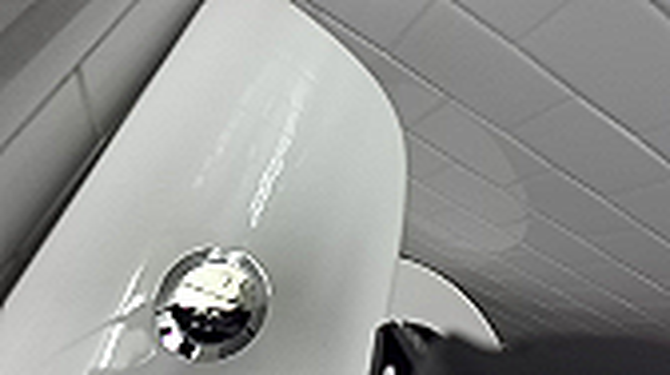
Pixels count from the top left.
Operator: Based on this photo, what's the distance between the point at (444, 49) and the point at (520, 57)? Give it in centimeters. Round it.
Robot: Around 6 cm.
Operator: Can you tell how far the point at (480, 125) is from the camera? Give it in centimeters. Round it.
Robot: Around 38 cm.
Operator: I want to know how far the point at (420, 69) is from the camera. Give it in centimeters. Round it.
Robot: Around 35 cm.
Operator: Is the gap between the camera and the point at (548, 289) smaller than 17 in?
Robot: No.
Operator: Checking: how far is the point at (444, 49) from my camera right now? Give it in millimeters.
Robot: Around 322 mm.
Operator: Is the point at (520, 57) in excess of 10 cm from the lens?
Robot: Yes.
